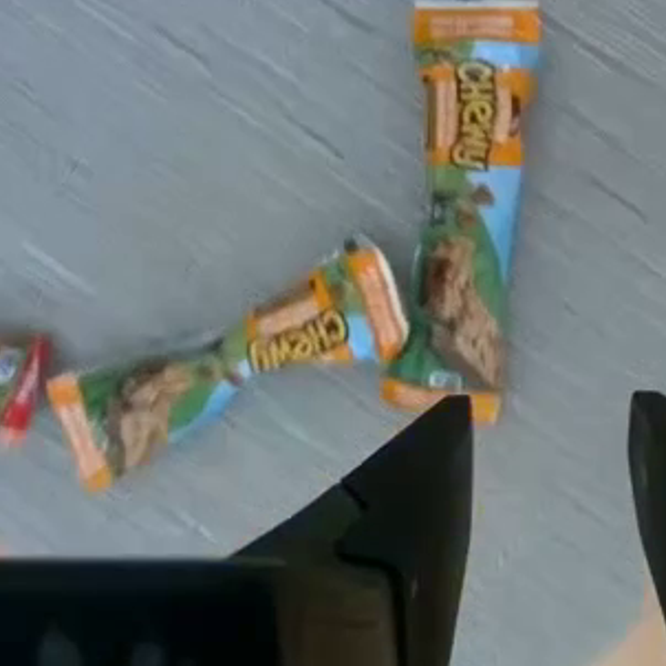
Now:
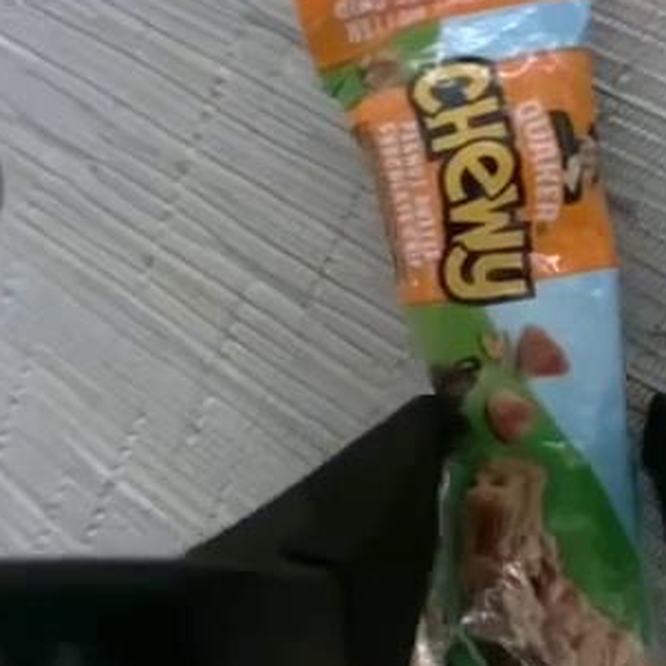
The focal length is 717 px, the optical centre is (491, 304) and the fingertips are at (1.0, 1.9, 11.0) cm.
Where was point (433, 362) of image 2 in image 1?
[436, 189]
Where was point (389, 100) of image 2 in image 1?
[445, 70]
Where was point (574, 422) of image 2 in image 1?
[492, 226]
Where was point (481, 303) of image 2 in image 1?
[464, 168]
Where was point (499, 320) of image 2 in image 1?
[469, 178]
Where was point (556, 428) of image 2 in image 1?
[484, 226]
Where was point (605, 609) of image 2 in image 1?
[486, 305]
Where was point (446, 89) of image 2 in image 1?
[471, 73]
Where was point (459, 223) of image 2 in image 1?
[464, 132]
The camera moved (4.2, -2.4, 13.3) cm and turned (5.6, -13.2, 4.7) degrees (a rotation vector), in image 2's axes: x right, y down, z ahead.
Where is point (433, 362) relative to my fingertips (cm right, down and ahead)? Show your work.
In image 1: (436, 189)
Lens distortion: small
Without the rotation = (436, 189) rotated by (-5.6, 13.2, -4.7) degrees = (595, 258)
Parallax in x = 595 - 433 = 162 px
Pixels from centre = 595 - 491 = 104 px
Depth = (focal length × move right - pixels from centre × move ahead) / parallax = (717 × 4.2 - 104 × 13.3) / 162 = (3011.4 - 1383.2) / 162 = 1628.2 / 162 = 10.1 cm
Right of the camera = (x - centre x) × depth / focal length = (433 - 491) × 10.1 / 717 = -0.8 cm
Down from the camera = (y - centre y) × depth / focal length = (362 - 304) × 10.1 / 717 = 0.8 cm
From the fingertips = (right, down, depth) - fingertips = (-0.8, 0.8, 10.1) - (1.0, 1.9, 11.0) = (-1.8, -1.1, -0.9) cm
Would the fingertips close on that exact spot? maybe
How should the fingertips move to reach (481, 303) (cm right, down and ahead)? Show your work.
In image 1: (464, 168)
Lens distortion: small
Without the rotation = (464, 168) rotated by (-5.6, 13.2, -4.7) degrees = (622, 234)
Parallax in x = 622 - 481 = 141 px
Pixels from centre = 622 - 491 = 131 px
Depth = (focal length × move right - pixels from centre × move ahead) / parallax = (717 × 4.2 - 131 × 13.3) / 141 = (3011.4 - 1742.3) / 141 = 1269.1 / 141 = 9.0 cm
Right of the camera = (x - centre x) × depth / focal length = (481 - 491) × 9.0 / 717 = -0.1 cm
Down from the camera = (y - centre y) × depth / focal length = (303 - 304) × 9.0 / 717 = 0.0 cm
From the fingertips = (right, down, depth) - fingertips = (-0.1, 0.0, 9.0) - (1.0, 1.9, 11.0) = (-1.1, -1.9, -2.0) cm
Would the fingertips close on that exact spot? no
